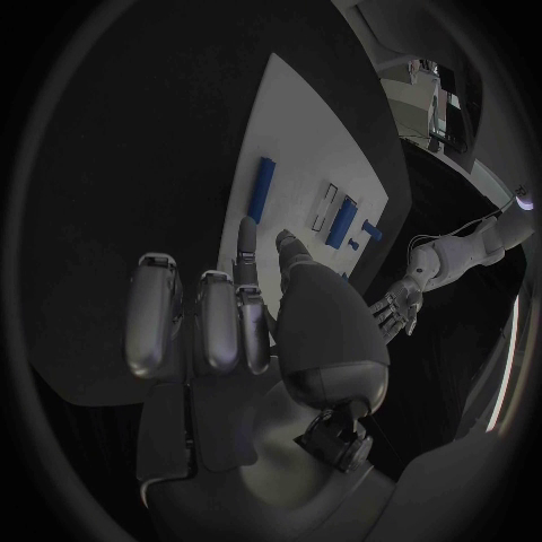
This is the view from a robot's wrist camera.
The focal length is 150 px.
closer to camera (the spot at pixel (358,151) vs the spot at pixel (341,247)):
the spot at pixel (358,151)
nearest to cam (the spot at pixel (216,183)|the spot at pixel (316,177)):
the spot at pixel (216,183)
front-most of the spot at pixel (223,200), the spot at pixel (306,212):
the spot at pixel (223,200)
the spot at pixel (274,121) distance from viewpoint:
11.4 cm
